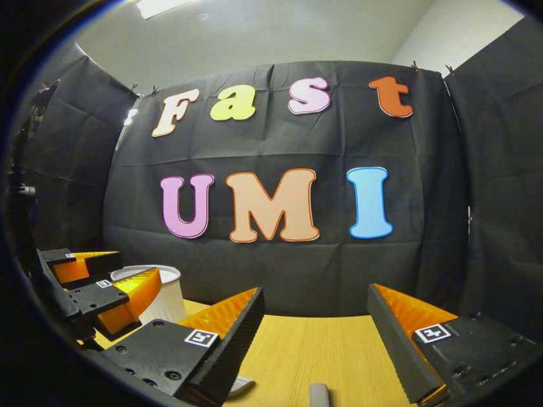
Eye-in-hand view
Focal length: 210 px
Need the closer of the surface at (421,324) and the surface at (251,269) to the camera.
the surface at (421,324)
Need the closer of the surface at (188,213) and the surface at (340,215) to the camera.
the surface at (340,215)
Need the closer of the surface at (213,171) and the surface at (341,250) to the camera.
the surface at (341,250)
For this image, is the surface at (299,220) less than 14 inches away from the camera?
no
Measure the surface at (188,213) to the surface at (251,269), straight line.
roughly 11.2 inches
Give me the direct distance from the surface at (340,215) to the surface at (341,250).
roughly 4.5 inches
